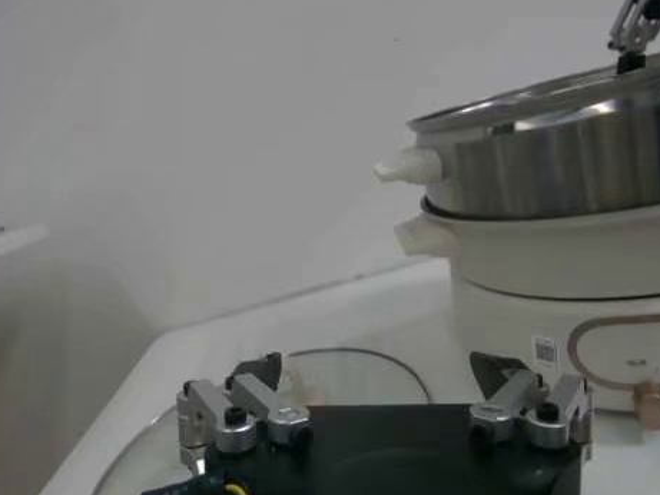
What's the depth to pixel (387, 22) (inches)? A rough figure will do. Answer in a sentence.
I'd estimate 26 inches.

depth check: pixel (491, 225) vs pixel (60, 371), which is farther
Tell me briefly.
Probably pixel (60, 371).

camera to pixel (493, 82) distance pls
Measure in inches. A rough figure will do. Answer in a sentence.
The camera is 26 inches from pixel (493, 82).

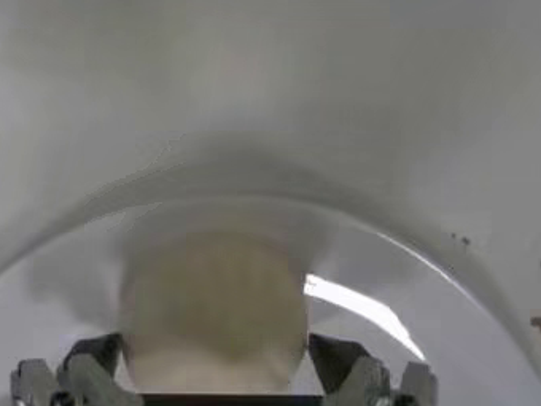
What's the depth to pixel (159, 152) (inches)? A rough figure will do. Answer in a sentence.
I'd estimate 10 inches.

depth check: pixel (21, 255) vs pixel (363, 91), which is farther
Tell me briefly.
Probably pixel (363, 91).

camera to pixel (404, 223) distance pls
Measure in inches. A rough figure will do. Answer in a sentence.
The camera is 11 inches from pixel (404, 223).

